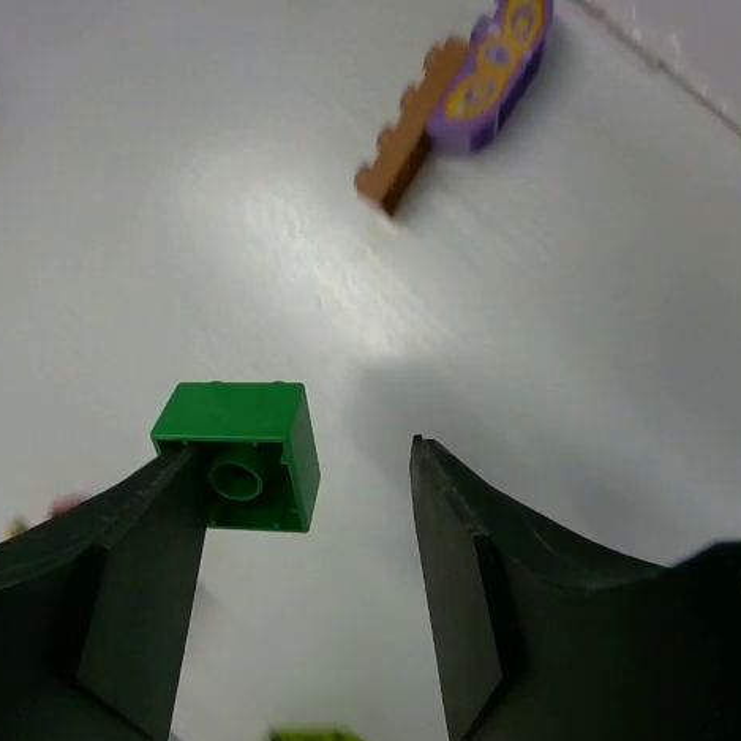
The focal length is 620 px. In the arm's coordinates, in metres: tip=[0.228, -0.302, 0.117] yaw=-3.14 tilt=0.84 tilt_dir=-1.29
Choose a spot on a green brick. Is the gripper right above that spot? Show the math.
Green brick: pixel (256, 425)
Where the gripper would land: (309, 456)
Offset right in the image ≈ -0.007 m
Offset up in the image ≈ 0.009 m
Image right, in the arm's axes = (cos(yaw), sin(yaw)) = (cos(-3.14), sin(-3.14)) = (-1.000, -0.002)
Image up, in the arm's axes = (-sin(yaw), cos(yaw)) = (0.002, -1.000)
Move = offset right × image right + offset up × image up = -0.007 × (-1.000, -0.002) + 0.009 × (0.002, -1.000) = (0.007, -0.009) m
Target = tip + move = (0.228, -0.302) + (0.007, -0.009) = (0.235, -0.311) m
Distance to move = √(0.007² + (-0.009)²) = 0.011 m
Lined up (within 0.02 m)? 0.011 < 0.02, so yes
